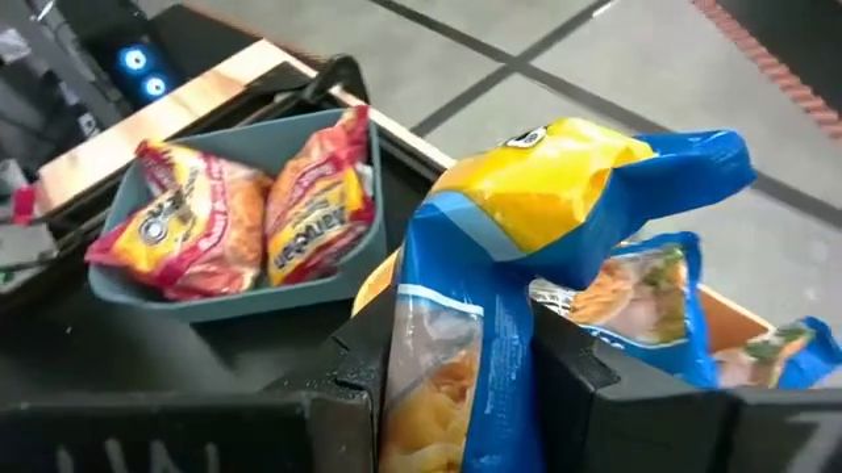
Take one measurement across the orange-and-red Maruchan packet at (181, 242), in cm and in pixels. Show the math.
Physical span ≈ 10.8 cm
Edge pixels: (161, 288), (220, 158)
Span in pixels = sqrt((220 - 161)^2 + (288 - 158)^2) = 143 px
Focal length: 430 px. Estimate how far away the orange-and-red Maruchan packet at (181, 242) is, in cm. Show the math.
Distance = focal length * physical span / span in pixels = 430 * 10.8 / 143 = 32.5 cm
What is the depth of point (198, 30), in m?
2.291
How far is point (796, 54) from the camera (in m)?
1.591
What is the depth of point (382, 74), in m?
1.875
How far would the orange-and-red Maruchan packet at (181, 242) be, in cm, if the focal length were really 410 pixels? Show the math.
Distance = focal length * physical span / span in pixels = 410 * 10.8 / 143 = 31.0 cm
